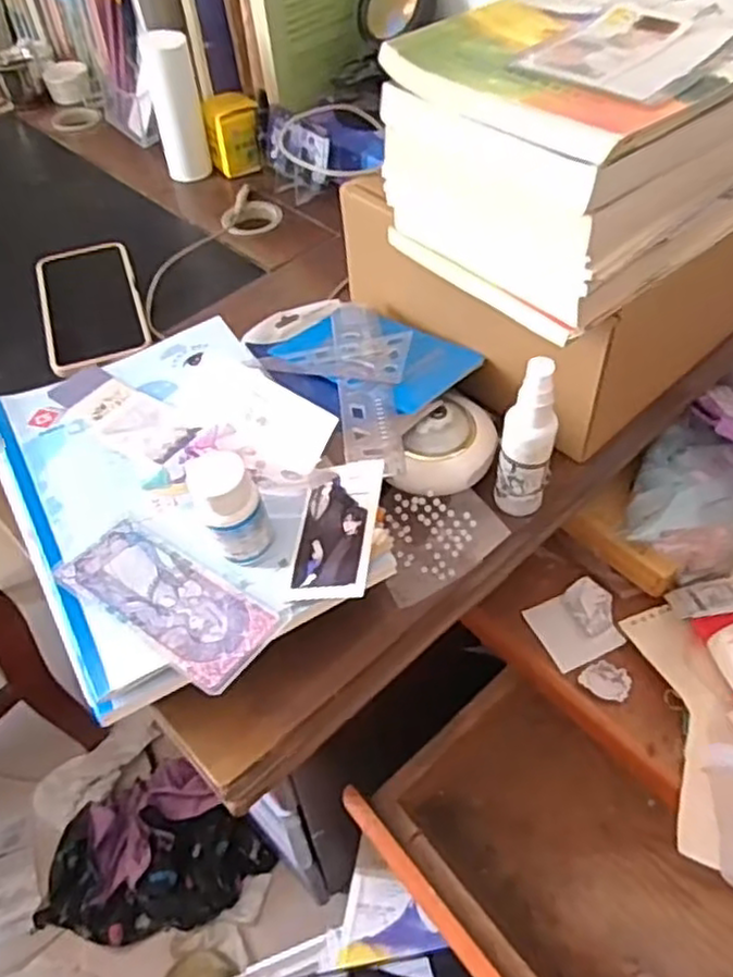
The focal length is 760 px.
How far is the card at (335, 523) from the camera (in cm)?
42.8
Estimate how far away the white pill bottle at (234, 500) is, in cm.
41.0
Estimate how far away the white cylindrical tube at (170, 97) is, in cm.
76.3
